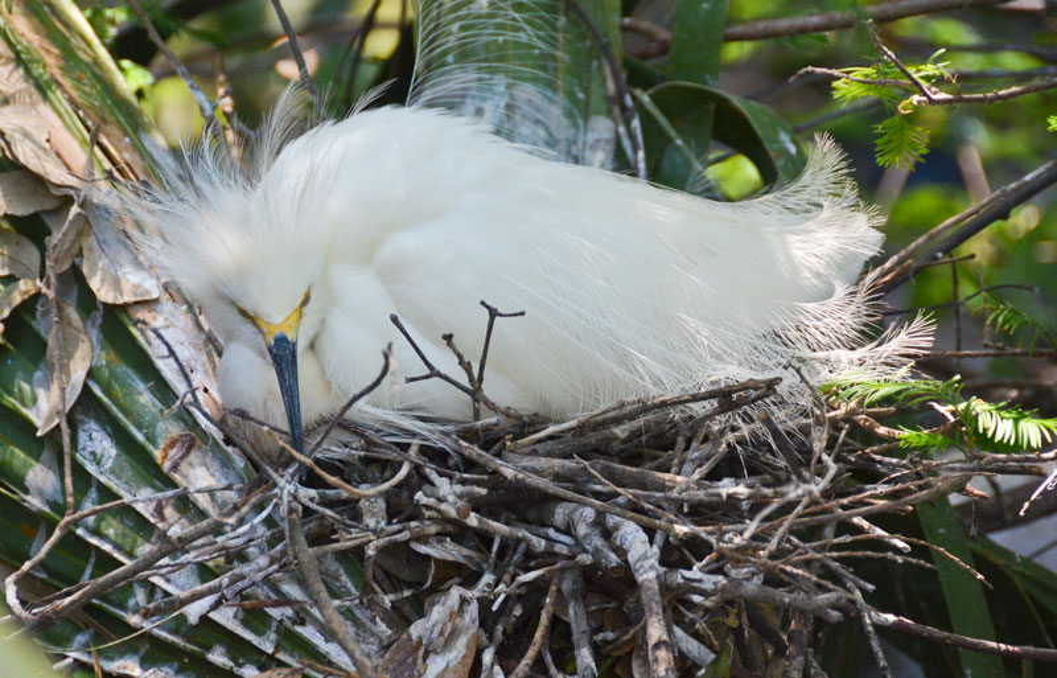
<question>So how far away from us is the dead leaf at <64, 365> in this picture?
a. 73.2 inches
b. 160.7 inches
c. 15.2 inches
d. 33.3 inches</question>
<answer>d</answer>
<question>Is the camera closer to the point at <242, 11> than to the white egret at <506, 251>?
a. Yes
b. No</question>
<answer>b</answer>
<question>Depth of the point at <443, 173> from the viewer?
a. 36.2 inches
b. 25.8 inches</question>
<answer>a</answer>
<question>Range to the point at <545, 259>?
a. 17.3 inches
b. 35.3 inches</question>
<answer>b</answer>
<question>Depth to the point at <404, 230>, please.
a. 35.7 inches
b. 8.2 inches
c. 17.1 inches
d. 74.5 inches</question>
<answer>a</answer>
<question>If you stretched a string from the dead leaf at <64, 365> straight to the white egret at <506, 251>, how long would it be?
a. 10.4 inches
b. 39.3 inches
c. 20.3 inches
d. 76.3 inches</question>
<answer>a</answer>
